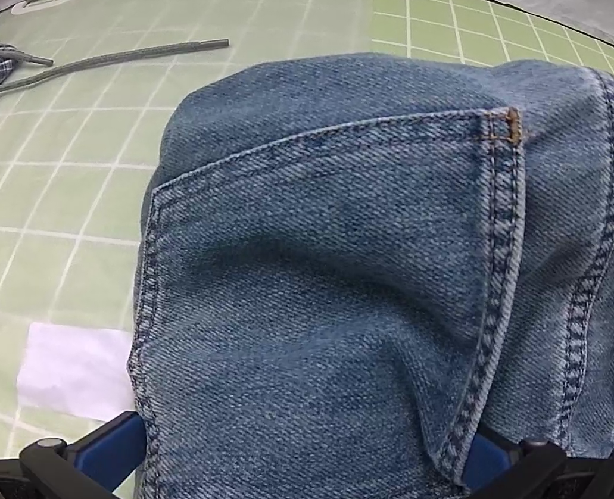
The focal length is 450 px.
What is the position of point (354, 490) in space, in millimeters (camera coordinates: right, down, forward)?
(14, 68, 112)

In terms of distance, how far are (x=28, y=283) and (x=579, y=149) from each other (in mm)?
231

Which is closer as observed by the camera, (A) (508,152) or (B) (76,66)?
(A) (508,152)

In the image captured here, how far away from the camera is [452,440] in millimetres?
110

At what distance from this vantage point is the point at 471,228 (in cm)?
10.9

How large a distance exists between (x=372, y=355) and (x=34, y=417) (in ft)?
0.471

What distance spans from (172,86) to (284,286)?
18.9cm

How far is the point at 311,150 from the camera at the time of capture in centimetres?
12.2

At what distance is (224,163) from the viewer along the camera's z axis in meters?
0.133

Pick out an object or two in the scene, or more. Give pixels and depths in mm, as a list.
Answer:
- jeans (334,258): 121 mm

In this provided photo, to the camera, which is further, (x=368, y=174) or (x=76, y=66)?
(x=76, y=66)

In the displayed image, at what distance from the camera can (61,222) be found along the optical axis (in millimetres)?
204

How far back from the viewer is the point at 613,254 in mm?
118

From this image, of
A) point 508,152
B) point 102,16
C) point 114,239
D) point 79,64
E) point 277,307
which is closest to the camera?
point 508,152

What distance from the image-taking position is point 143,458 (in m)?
0.113

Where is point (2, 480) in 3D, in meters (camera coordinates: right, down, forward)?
(-0.066, 0.047, 0.068)

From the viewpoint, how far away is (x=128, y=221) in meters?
0.203

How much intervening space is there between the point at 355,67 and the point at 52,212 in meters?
0.171
